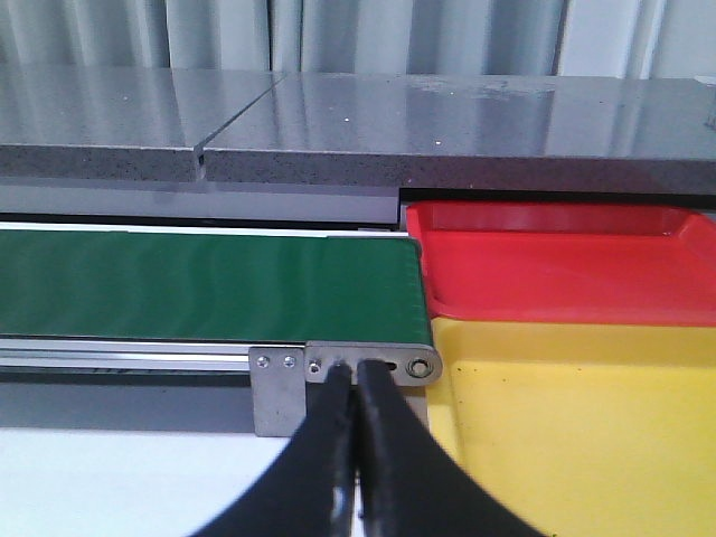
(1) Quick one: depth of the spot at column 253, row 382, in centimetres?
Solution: 33.6 centimetres.
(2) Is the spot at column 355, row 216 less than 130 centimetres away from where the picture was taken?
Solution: Yes.
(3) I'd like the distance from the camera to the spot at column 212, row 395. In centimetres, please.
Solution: 38.9 centimetres.
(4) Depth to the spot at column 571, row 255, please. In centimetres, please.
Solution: 58.4 centimetres.
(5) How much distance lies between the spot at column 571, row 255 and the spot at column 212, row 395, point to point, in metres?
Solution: 0.395 metres.
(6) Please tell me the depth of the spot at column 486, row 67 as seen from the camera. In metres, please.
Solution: 1.217 metres.
